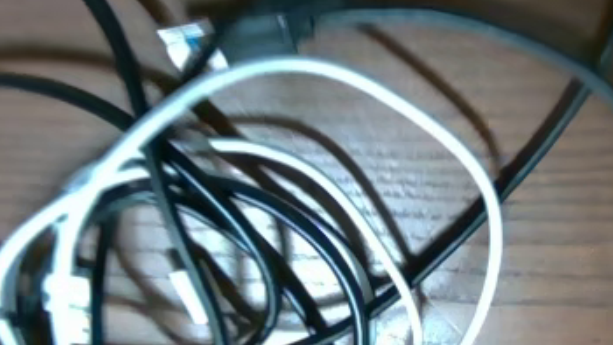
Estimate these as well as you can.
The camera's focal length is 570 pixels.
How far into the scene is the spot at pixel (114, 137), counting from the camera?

~16.0 cm

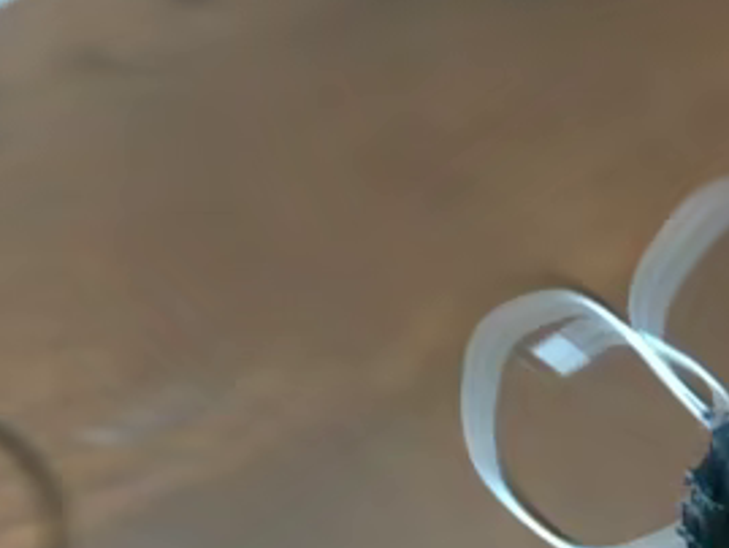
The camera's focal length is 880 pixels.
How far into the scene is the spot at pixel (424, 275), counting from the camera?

~48.5 cm

